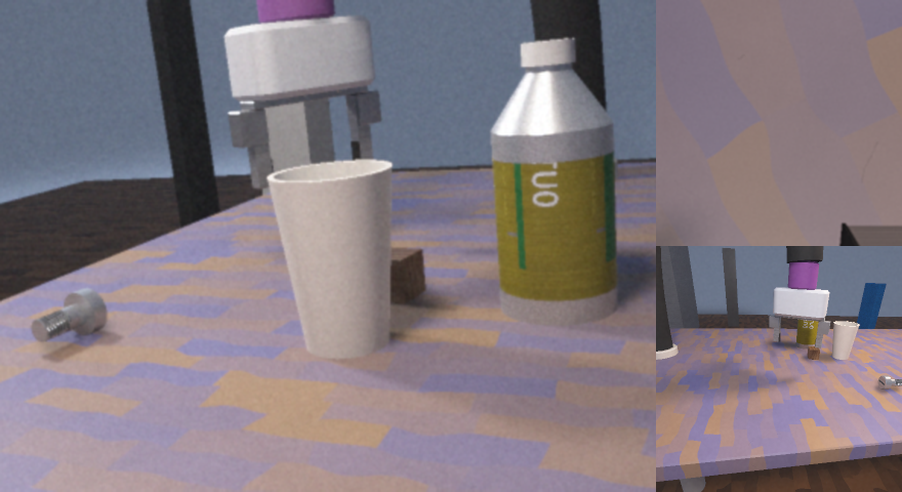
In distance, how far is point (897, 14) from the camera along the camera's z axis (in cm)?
22.0

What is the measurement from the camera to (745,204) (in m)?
0.233

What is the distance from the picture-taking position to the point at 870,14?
0.218m

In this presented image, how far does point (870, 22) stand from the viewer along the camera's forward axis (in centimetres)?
21.9

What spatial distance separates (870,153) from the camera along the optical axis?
234mm
